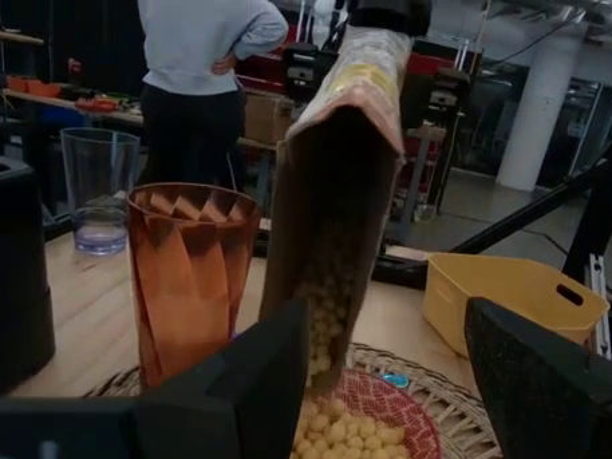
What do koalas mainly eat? Eucalyptus leaves
End effector frame, image vertical: up or down toward the bowl at pixel (x=360, y=442)? down
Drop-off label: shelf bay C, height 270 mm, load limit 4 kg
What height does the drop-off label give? The label gives a height of 270 mm.
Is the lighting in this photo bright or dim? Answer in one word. Dim
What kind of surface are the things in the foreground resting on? A light wooden table
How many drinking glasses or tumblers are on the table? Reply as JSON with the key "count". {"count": 2}
How far sideways must you move the gripper to be aligned with the bowl at pixel (x=360, y=442), in mm? left: 8
